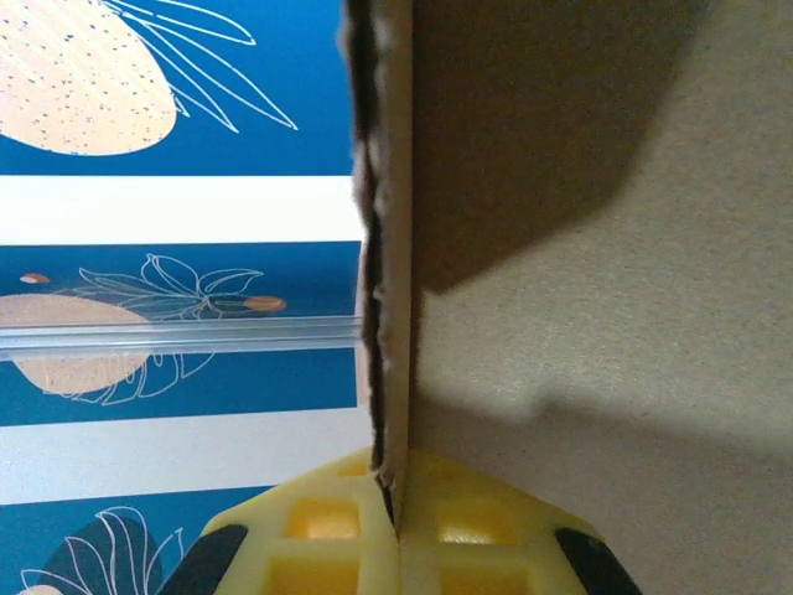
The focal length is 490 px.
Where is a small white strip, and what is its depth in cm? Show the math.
Pixel: (94, 459)
Edges: (182, 418), (187, 490)
Apparent size = √((187 − 182)² + (490 − 418)²) = 72 px
Physical size ≈ 10.4 cm
Depth = focal length × physical size ÷ apparent size = 490 × 10.4 ÷ 72 = 70.8 cm
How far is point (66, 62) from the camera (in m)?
0.31
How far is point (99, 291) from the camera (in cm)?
64.0
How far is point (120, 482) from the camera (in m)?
0.70
